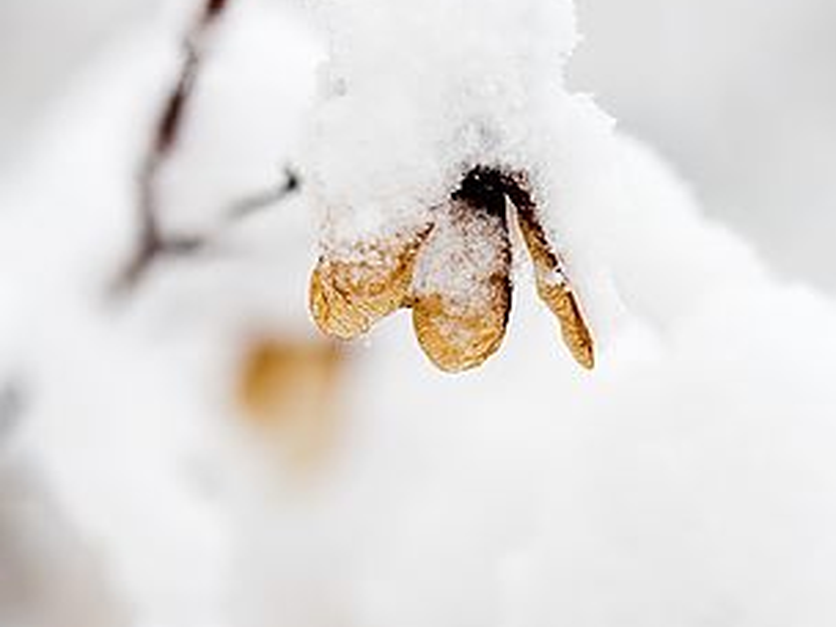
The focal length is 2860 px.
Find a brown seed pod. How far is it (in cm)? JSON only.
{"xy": [554, 284], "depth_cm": 34.1}
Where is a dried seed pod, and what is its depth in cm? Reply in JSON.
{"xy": [463, 279], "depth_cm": 34.5}
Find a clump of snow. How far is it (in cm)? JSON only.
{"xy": [438, 26], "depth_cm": 34.2}
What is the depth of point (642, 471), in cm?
39.7
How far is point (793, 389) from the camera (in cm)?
39.3
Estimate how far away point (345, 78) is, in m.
0.343
